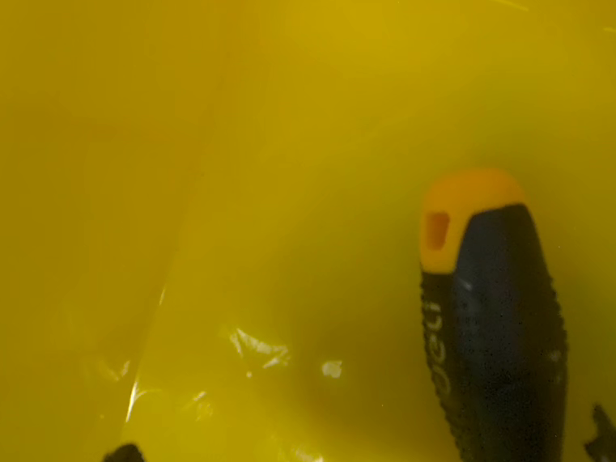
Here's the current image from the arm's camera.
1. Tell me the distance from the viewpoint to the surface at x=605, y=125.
Approximately 11.2 cm
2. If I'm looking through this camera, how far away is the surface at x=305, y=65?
Approximately 13.5 cm
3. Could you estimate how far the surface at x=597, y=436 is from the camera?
Approximately 11.9 cm
